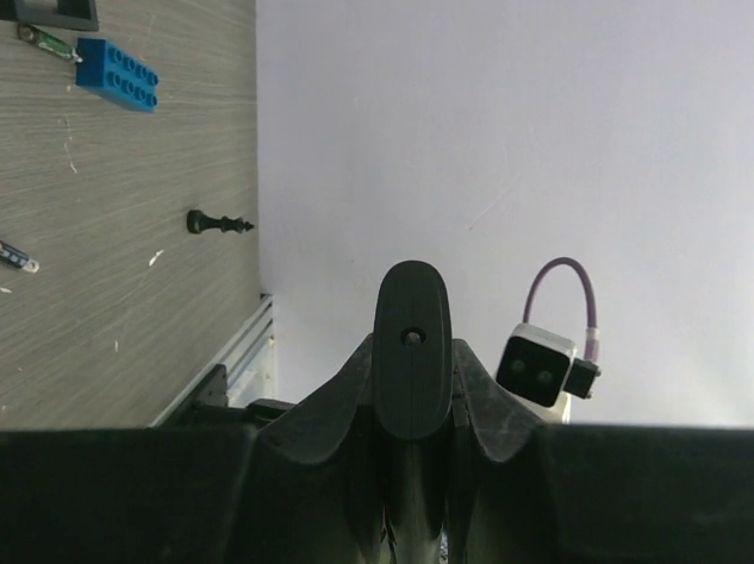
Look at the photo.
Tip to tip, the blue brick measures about 58 millimeters.
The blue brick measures 36 millimeters across.
